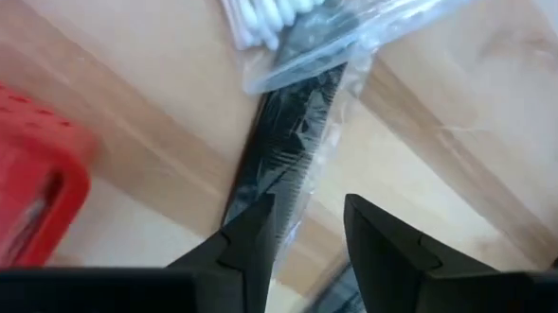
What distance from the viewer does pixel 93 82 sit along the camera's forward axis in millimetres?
111

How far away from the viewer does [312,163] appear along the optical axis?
13.7 cm

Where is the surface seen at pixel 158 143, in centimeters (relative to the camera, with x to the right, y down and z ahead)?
(-4.7, -0.5, 12.2)

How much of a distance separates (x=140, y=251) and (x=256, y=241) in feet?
0.28

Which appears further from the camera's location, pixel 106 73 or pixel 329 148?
pixel 329 148

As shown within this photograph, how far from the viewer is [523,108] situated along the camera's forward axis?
15.2 cm

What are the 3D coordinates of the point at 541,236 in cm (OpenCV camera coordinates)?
(15.5, 4.7, 17.9)

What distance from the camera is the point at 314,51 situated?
119mm

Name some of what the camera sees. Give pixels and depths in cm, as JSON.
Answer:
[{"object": "wrapped dark comb", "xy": [286, 162], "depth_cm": 13.3}]

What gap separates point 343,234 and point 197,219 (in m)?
0.07

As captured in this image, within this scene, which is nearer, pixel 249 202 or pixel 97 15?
pixel 97 15

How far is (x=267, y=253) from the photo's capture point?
0.286 ft

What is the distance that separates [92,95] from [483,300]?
0.13m

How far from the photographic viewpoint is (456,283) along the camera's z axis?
0.05m

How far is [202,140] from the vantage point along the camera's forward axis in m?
0.12

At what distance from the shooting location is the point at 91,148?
117 mm

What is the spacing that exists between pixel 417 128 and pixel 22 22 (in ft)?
0.52

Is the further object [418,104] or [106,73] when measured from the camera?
[418,104]
